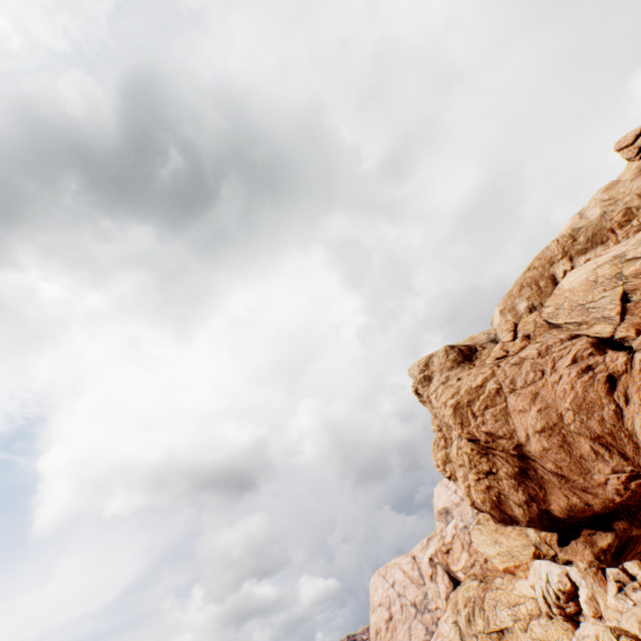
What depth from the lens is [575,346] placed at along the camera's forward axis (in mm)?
23516

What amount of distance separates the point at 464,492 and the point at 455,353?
16629mm

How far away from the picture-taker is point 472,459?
28.1 meters

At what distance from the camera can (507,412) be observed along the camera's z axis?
25.8 m

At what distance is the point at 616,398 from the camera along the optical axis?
20172 millimetres

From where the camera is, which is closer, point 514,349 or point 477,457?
point 477,457

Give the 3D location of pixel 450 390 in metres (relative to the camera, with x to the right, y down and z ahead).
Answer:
(14.00, 7.51, 34.59)

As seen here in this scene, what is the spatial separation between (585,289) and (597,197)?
1447cm

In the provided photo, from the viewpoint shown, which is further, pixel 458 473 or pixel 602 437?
pixel 458 473

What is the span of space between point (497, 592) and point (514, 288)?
230ft

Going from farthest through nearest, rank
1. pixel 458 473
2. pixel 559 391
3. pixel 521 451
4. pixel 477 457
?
1. pixel 458 473
2. pixel 477 457
3. pixel 521 451
4. pixel 559 391

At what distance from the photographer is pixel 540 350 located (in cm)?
2512

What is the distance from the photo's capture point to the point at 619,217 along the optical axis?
3042 cm

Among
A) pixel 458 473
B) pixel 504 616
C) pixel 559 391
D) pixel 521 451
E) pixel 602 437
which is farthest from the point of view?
pixel 504 616

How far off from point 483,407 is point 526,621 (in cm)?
6373

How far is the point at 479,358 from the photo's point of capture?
39.3 m

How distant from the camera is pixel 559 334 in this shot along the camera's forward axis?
2652cm

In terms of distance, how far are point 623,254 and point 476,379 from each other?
16.1 m

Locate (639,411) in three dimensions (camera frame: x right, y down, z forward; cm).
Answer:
(1914, 544, 1923)

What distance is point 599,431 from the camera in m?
20.6

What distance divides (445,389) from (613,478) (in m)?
16.1

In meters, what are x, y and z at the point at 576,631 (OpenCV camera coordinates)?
(38.35, 46.61, 48.03)

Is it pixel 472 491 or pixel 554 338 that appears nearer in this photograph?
pixel 554 338
